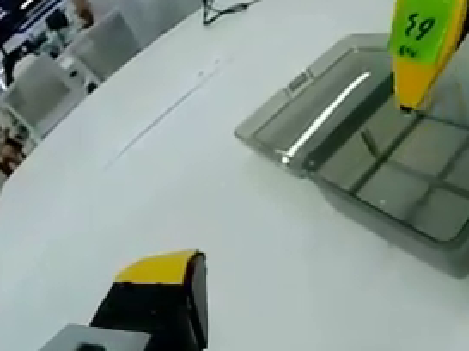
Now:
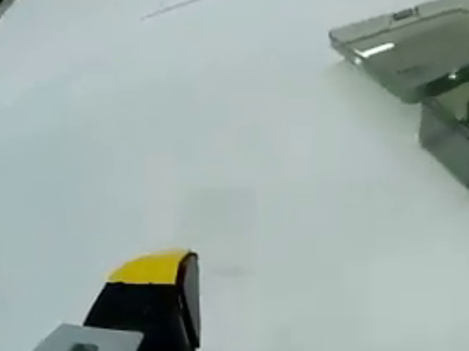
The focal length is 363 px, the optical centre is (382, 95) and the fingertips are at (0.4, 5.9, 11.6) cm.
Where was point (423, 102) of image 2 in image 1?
[308, 176]
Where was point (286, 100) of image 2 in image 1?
[219, 209]
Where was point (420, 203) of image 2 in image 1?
[343, 269]
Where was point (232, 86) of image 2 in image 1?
[178, 210]
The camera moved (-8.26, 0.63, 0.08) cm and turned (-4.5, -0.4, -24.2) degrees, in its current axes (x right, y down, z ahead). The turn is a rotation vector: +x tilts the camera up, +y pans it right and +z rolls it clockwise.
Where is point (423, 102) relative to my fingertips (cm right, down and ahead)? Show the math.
Same point in image 1: (308, 176)
Lens distortion: small
Corrected for the turn = (308, 176) rotated by (4.5, 0.4, 24.2) degrees = (291, 111)
Disparity in x = 291 − 423 = -132 px
Pixels from centre = 291 − 382 = -91 px
Depth = (focal length × move right − pixels from centre × move ahead) / disparity = (363 × (-8.26) − (-91) × 0.08) / (-132) = (-2998.38 − (-7.28)) / (-132) = -2991.1 / (-132) = 22.7 cm
Right of the camera = (x − centre x) × depth / focal length = (423 − 382) × 22.7 / 363 = 2.6 cm
Down from the camera = (y − centre y) × depth / focal length = (102 − 95) × 22.7 / 363 = 0.4 cm
From the fingertips = (right, down, depth) − fingertips = (2.6, 0.4, 22.7) − (0.4, 5.9, 11.6) = (2.2, -5.5, 11.1) cm
Is that point where the fingertips would close? no
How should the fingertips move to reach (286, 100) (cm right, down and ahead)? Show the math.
Same point in image 1: (219, 209)
Lens distortion: too large to triangulate
Depth ≈ 28.1 cm
Right of the camera ≈ -7.6 cm
Down from the camera ≈ 0.4 cm
From the fingertips = (right, down, depth) − fingertips = (-7.6, 0.4, 28.1) − (0.4, 5.9, 11.6) = (-8.0, -5.5, 16.5) cm
Is that point where the fingertips would close? no
